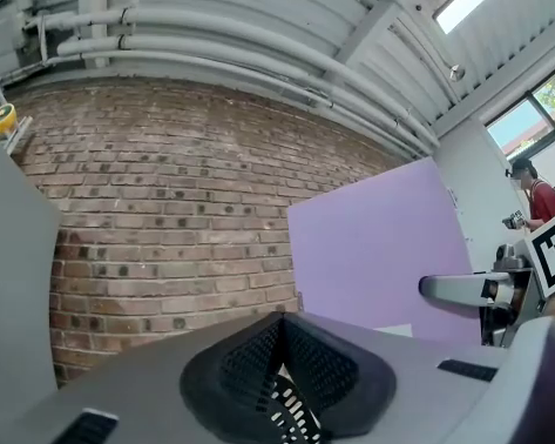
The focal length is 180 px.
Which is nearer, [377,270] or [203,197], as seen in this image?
[377,270]

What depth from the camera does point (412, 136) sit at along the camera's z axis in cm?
174.0

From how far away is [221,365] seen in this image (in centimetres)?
5.0

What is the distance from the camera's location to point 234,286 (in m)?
0.616

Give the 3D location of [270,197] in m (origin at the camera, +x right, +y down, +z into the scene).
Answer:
(-0.034, -0.116, 0.844)

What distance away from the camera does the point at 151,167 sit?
0.655 m

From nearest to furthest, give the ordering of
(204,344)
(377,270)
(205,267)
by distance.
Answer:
1. (204,344)
2. (377,270)
3. (205,267)

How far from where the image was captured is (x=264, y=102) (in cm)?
118.3

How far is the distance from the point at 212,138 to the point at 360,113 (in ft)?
4.793

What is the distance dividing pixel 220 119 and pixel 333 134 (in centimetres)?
97.3

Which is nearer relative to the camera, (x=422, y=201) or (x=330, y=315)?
(x=422, y=201)

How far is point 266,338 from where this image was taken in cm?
7.9

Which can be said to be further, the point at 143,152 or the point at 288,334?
the point at 143,152

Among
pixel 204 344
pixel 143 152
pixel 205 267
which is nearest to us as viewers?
pixel 204 344

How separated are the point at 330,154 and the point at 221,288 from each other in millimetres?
1148

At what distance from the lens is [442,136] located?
6.691ft

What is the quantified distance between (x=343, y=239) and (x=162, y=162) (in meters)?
0.796

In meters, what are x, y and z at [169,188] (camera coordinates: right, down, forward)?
(-0.439, -0.136, 0.656)

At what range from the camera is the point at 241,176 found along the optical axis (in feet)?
2.700

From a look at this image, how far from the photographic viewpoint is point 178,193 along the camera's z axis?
0.665 m

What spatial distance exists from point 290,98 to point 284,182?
0.992 m

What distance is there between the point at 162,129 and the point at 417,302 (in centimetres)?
109.4

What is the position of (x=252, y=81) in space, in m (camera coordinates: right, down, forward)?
(-0.209, -1.129, 1.202)
